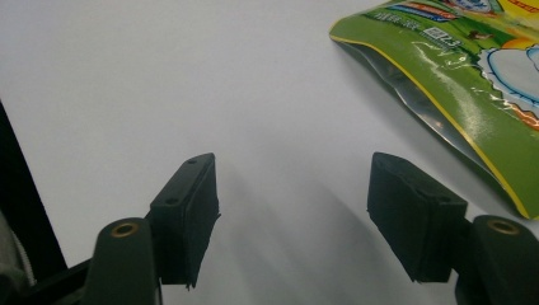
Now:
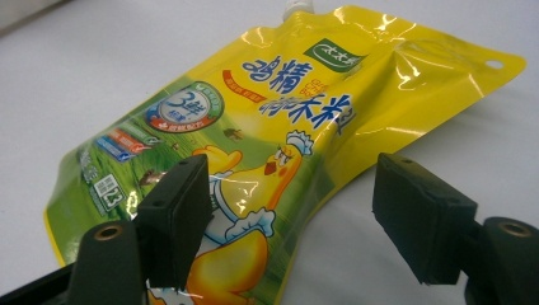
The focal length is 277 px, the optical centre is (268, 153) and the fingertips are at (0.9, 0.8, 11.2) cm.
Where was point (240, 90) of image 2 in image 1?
[514, 1]
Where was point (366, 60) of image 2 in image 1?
out of view
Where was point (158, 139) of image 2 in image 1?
[464, 14]
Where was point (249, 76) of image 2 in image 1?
out of view
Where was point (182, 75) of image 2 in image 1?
out of view
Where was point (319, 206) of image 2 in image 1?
out of view
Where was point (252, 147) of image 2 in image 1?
out of view
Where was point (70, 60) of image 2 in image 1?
out of view
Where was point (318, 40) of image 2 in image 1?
out of view
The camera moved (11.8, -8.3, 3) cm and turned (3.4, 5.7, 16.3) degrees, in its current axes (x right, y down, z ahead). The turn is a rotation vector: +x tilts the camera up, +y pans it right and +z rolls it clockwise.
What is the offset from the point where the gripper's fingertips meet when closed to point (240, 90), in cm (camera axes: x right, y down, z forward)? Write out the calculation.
In image 1: (514, 1)
Lens distortion: small
With the camera's turn undone = (514, 1) rotated by (-3.4, -5.7, -16.3) degrees = (418, -21)
Disparity in x = 418 - 240 = 178 px
Pixels from centre = 418 - 268 = 150 px
Depth = (focal length × move right - pixels from centre × move ahead) / disparity = (277 × 11.8 - 150 × 3) / 178 = (3268.6 - 450) / 178 = 2818.6 / 178 = 15.8 cm
Right of the camera = (x - centre x) × depth / focal length = (240 - 268) × 15.8 / 277 = -1.6 cm
Down from the camera = (y - centre y) × depth / focal length = (90 - 153) × 15.8 / 277 = -3.6 cm
From the fingertips = (right, down, depth) - fingertips = (-1.6, -3.6, 15.8) - (0.9, 0.8, 11.2) = (-2.5, -4.4, 4.6) cm
Between the fingers? no
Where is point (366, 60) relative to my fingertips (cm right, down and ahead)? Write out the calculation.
In image 1: out of view, so can't triangulate
Depth by eye ≈ 13.2 cm
Right of the camera = (x - centre x) × depth / focal length = (366 - 268) × 13.2 / 277 = 4.7 cm
Down from the camera = (y - centre y) × depth / focal length = (60 - 153) × 13.2 / 277 = -4.4 cm
From the fingertips = (right, down, depth) - fingertips = (4.7, -4.4, 13.2) - (0.9, 0.8, 11.2) = (3.8, -5.2, 2.0) cm
Between the fingers? no
